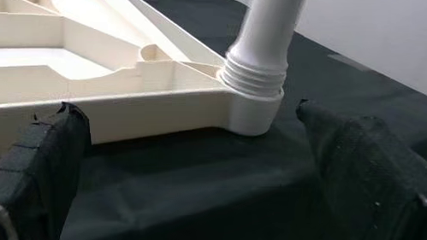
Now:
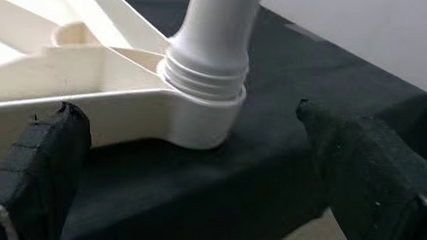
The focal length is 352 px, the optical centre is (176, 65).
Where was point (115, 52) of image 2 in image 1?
[183, 64]
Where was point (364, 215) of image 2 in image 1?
on the gripper
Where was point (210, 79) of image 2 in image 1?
[257, 80]
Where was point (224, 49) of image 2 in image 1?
[270, 56]
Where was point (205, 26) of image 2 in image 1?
[254, 37]
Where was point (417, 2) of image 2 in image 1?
out of view
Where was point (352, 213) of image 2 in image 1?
on the gripper
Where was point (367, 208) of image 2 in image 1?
on the gripper
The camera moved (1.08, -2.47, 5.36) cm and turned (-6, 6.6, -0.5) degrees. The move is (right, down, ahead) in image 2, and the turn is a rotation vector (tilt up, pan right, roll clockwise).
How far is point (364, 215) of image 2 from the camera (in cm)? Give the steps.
Same point in image 1: it moves with the camera, so can't triangulate
Depth by eye ≈ 7.4 cm
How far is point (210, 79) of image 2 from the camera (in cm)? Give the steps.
Same point in image 1: (257, 80)
Lens distortion: small
Corrected for the turn = (257, 80) rotated by (6, -6.6, 0.5) degrees = (215, 44)
Parallax in y = 44 − 79 = -35 px
Pixels from centre = 44 − 65 = -21 px
Depth = (focal length × move down − pixels from centre × move ahead) ÷ parallax = (352 × (-2.47) − (-21) × 5.36) ÷ (-35) = (-869.44 − (-112.56)) ÷ (-35) = -756.88 ÷ (-35) = 21.6 cm
